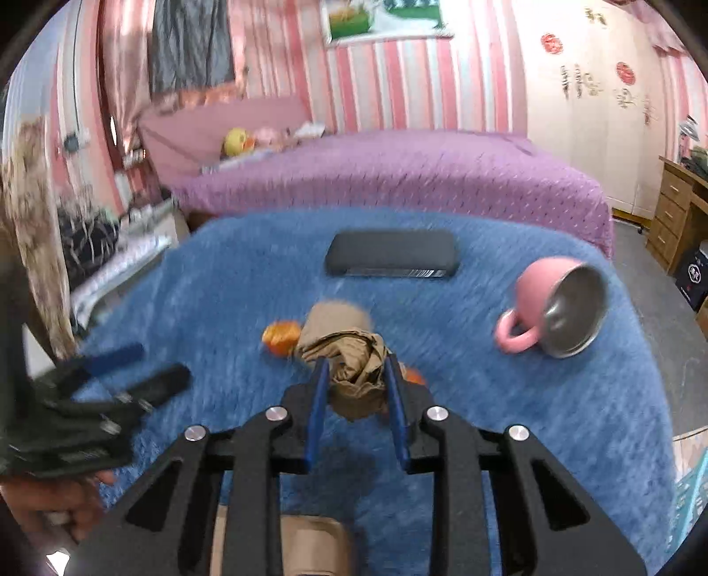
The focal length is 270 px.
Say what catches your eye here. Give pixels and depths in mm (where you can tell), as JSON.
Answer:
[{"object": "crumpled brown paper", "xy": [354, 368], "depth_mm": 118}, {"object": "tube", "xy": [336, 313], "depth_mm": 224}, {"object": "brown box", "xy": [310, 550]}, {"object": "peel", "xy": [281, 337], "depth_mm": 220}, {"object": "pink mug", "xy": [553, 306]}]

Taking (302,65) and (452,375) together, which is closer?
(452,375)

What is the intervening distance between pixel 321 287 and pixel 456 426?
0.805 feet

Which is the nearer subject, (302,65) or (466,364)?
(466,364)

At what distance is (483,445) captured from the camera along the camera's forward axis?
64 millimetres

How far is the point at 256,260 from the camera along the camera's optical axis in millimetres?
361

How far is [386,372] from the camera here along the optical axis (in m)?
0.106

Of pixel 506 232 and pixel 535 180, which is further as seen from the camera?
pixel 535 180

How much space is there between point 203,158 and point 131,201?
0.582 metres

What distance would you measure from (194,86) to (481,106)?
2.450 m

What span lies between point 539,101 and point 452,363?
2279 mm

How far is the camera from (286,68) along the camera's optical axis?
221.3 cm

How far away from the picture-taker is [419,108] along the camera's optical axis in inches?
86.63

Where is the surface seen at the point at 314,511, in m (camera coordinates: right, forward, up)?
(-0.024, 0.123, -0.131)

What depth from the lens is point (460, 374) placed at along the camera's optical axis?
191 millimetres

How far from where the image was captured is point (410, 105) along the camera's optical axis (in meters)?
2.211

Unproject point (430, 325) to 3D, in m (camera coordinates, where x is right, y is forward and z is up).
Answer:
(0.067, 0.235, -0.030)

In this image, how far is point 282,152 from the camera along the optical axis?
1625 millimetres
